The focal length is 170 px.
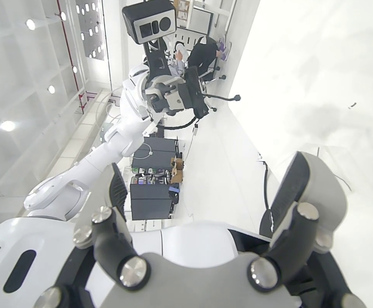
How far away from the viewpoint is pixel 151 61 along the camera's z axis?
30.0 cm

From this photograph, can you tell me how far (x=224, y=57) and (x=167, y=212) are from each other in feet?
14.520

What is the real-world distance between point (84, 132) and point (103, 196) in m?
6.666

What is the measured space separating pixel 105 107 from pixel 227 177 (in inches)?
218.44

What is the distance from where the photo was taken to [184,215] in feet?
14.361

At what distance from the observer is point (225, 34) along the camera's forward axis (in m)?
2.528

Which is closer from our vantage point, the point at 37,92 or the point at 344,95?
the point at 344,95

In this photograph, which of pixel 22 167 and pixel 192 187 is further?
pixel 22 167

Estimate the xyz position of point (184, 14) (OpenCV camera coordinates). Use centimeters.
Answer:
(-0.9, -197.1, 241.3)

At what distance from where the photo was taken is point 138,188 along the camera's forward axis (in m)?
4.811

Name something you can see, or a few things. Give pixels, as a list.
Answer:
- zip tie (222, 97)

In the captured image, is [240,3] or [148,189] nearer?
[240,3]

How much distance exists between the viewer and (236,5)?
226.9 cm

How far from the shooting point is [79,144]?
5699 mm

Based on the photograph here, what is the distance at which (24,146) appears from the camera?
4610 mm

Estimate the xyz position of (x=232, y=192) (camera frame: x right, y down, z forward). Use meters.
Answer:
(0.558, 0.457, 2.037)

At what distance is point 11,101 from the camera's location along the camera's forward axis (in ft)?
13.726

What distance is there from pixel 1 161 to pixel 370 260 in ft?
18.914
